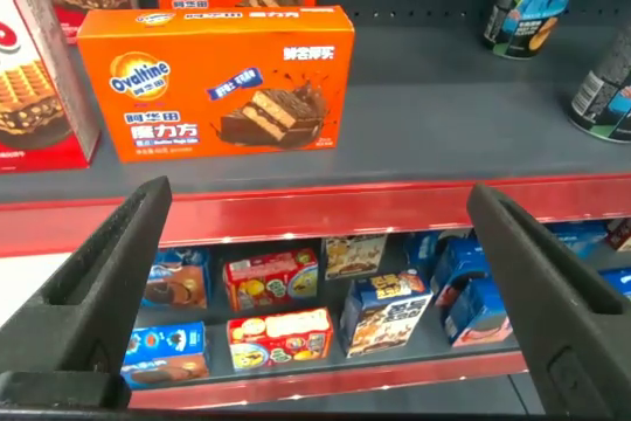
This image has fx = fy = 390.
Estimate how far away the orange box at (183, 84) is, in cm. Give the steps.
Physical size ≈ 16.3 cm
Endpoints: (93, 86), (346, 81)
Size in pixels = √((346 − 93)² + (86 − 81)²) = 253 px
Depth = focal length × physical size / size in pixels = 390 × 16.3 / 253 = 25.1 cm
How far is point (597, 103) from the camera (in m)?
0.337
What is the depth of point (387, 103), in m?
0.367
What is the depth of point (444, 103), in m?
0.375
